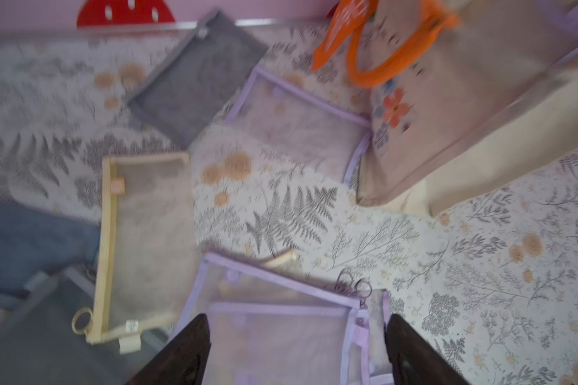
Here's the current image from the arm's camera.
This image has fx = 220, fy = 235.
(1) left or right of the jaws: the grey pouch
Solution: Left.
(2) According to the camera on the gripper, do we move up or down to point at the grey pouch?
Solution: Up.
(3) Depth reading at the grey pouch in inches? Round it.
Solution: Around 14 inches.
